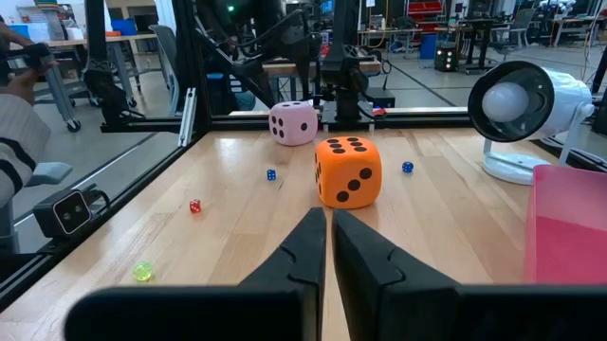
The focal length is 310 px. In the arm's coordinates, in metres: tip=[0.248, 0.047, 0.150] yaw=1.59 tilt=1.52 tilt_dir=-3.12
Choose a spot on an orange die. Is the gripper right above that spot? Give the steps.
Orange die: pixel (348, 170)
Spot straight below the gripper: below the picture
Gap right in the picture ≈ 0.042 m
Gap up in the picture ≈ 0.270 m
Picture right, in the arm's axes = (cos(yaw), sin(yaw)) = (cos(1.59), sin(1.59)) = (-0.019, 1.000)
Picture up, in the arm's axes = (-sin(yaw), cos(yaw)) = (-1.000, -0.019)
Move = gap right * picture right + gap up * picture up = 0.042 * (-0.019, 1.000) + 0.270 * (-1.000, -0.019) = (-0.271, 0.037) m
New position = tip + move = (0.248, 0.047) + (-0.271, 0.037) = (-0.023, 0.084) m
Length of the move = sqrt((-0.271)^2 + 0.037^2) = 0.274 m
Lined up (within 0.02 m)? 0.274 >= 0.02, so no
